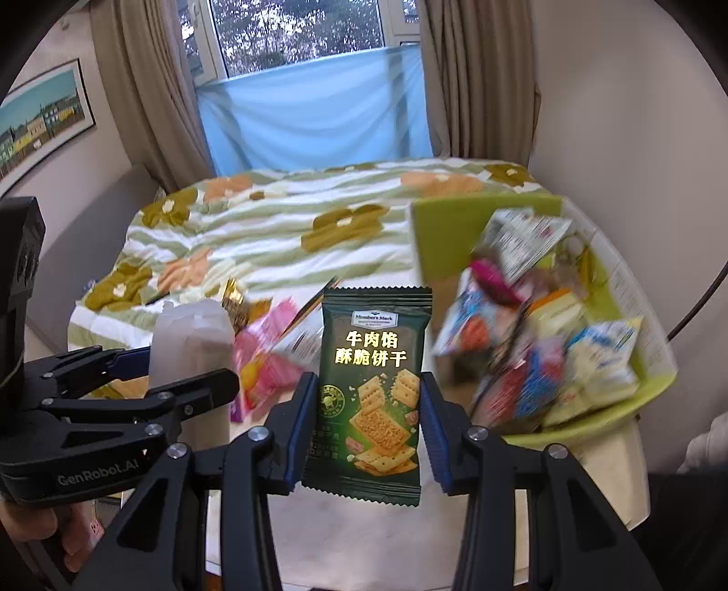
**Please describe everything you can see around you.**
My gripper is holding a dark green packet of crackers above a pale table in a bedroom. To the right is a green and white container full of wrapped snacks, and more packets lie on the left beside another black gripper arm. Behind the table are a bed with a striped, flowered quilt, a picture on the wall, and a window with brown curtains and a blue cloth across its lower part.

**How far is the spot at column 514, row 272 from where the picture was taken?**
286 mm

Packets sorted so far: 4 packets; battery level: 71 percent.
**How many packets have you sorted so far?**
4 packets.

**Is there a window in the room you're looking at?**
Yes, there is a window at the back of the room, between the curtains.

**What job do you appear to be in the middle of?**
I seem to be moving packaged snacks between the table and a green and white container.

